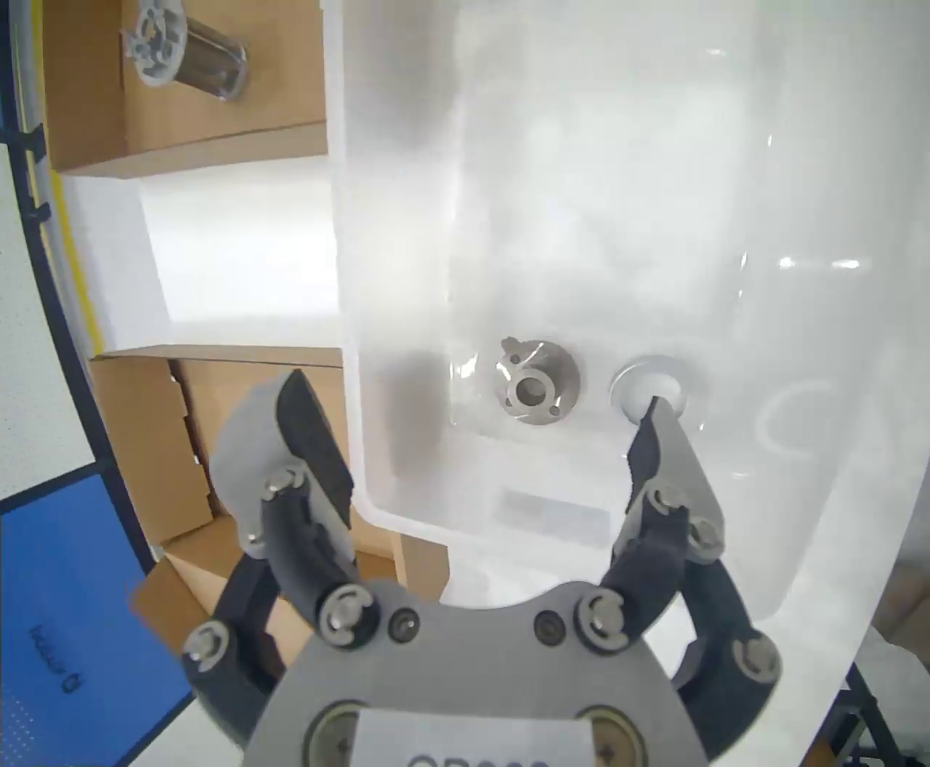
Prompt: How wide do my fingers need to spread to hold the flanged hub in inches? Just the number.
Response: 2.1

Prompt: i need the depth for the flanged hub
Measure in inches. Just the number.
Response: 8.5

